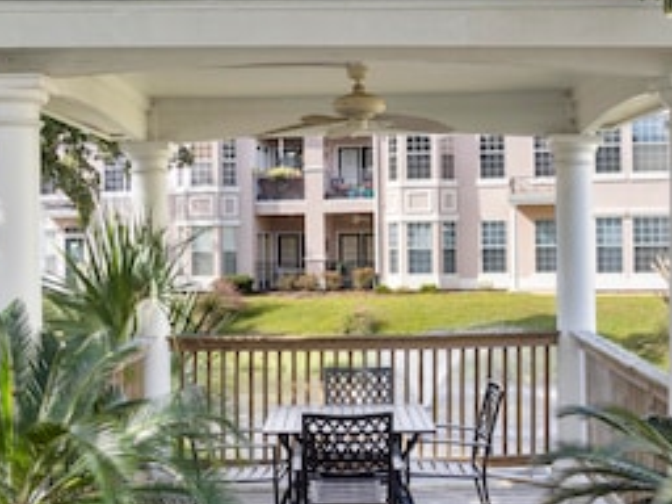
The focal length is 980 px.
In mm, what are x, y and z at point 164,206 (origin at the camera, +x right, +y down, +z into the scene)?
(-1493, -401, 8540)

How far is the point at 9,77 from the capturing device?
16.9 ft

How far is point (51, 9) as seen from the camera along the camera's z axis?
4982 millimetres

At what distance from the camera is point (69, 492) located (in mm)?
4143

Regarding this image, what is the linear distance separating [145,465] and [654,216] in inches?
1088

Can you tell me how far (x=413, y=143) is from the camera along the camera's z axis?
3281 centimetres

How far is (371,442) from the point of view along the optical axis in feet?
18.5

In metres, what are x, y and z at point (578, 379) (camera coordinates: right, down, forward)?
(1.97, 1.03, 7.93)

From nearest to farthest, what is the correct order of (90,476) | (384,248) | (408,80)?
(90,476) → (408,80) → (384,248)

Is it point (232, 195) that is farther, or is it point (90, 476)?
point (232, 195)

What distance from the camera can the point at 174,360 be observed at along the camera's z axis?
7936mm

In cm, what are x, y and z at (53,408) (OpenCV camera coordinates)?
(-122, 68, 428)

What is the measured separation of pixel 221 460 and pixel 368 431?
2.02m

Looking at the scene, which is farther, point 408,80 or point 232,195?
point 232,195

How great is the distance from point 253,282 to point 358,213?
194 inches

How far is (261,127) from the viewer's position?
8.32 m

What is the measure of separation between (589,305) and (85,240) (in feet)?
13.2

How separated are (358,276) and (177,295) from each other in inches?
1026

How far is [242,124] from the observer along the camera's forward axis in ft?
27.7

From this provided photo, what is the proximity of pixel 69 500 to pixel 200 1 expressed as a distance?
8.19ft

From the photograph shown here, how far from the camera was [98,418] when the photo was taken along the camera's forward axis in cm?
428

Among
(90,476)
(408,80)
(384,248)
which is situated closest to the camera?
(90,476)

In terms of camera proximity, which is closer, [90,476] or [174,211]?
[90,476]
